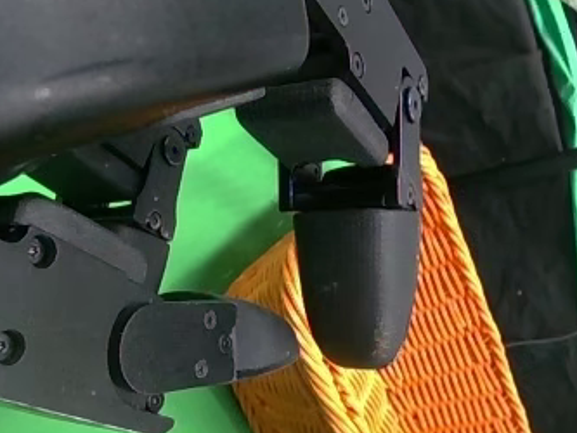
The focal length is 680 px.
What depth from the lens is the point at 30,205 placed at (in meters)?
0.090

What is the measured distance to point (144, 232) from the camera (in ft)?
0.410

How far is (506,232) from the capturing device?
2.757ft

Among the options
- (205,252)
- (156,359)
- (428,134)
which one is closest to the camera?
(156,359)

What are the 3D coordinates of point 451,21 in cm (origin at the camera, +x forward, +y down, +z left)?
(77.3, -22.1, -18.6)

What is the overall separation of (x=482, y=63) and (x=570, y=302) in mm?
320

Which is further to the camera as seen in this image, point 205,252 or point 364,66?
point 205,252

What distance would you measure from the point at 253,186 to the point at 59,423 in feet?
0.606

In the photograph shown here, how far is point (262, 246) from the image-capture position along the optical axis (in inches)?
15.74

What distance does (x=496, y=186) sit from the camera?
79.8 cm

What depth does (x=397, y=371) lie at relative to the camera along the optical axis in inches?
18.04

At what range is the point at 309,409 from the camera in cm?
29.9

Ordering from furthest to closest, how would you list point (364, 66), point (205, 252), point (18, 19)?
point (205, 252)
point (364, 66)
point (18, 19)

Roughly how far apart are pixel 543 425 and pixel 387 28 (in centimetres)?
89.9

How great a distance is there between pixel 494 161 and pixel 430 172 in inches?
17.00

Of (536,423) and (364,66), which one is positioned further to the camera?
(536,423)

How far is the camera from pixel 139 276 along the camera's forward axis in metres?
0.116

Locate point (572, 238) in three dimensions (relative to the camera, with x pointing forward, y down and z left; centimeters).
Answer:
(80.6, 2.6, -34.6)

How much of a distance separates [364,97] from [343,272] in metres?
0.044

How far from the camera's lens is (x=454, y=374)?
0.454 metres

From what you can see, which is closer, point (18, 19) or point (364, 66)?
point (18, 19)

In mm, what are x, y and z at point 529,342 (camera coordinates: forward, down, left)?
(872, 166, -319)

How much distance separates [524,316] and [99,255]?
84.3 centimetres
